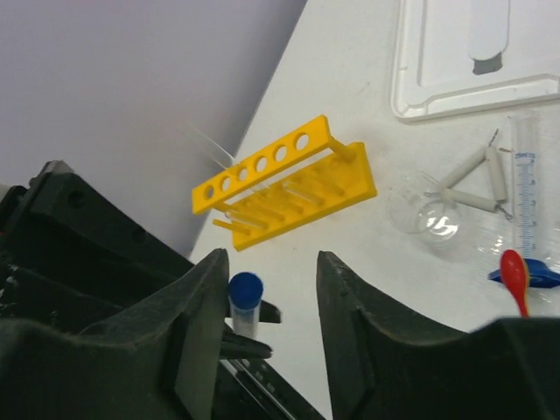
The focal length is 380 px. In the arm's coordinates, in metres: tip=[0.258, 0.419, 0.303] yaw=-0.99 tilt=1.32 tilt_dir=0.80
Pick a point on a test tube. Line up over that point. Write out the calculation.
Test tube: at (245, 284)
Going straight down, the gripper lands at: (471, 314)
Gap right in the image ≈ -0.008 m
Gap up in the image ≈ -0.012 m, after correcting for the viewing angle (in raw pixels, the point is above the landing spot)
Image right, in the arm's axes = (cos(yaw), sin(yaw)) = (cos(-0.99), sin(-0.99)) = (0.549, -0.836)
Image up, in the arm's axes = (-sin(yaw), cos(yaw)) = (0.836, 0.549)
Move = gap right × image right + gap up × image up = -0.008 × (0.549, -0.836) + (-0.012) × (0.836, 0.549) = (-0.014, 0.000) m
Target = tip + move = (0.258, 0.419) + (-0.014, 0.000) = (0.244, 0.419) m
Distance to move = √((-0.014)² + 0.000²) = 0.014 m
Lined up to begin with (within 0.02 m)? 0.014 < 0.02, so yes
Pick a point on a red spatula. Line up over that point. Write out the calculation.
Red spatula: at (513, 267)
Going straight down, the gripper lands at: (471, 314)
Gap right in the image ≈ 0.050 m
Gap up in the image ≈ 0.028 m
Image right, in the arm's axes = (cos(yaw), sin(yaw)) = (cos(-0.99), sin(-0.99)) = (0.549, -0.836)
Image up, in the arm's axes = (-sin(yaw), cos(yaw)) = (0.836, 0.549)
Move = gap right × image right + gap up × image up = 0.050 × (0.549, -0.836) + 0.028 × (0.836, 0.549) = (0.051, -0.026) m
Target = tip + move = (0.258, 0.419) + (0.051, -0.026) = (0.309, 0.393) m
Distance to move = √(0.051² + (-0.026)²) = 0.057 m
Lined up to begin with (within 0.02 m)? 0.057 ≥ 0.02, so no
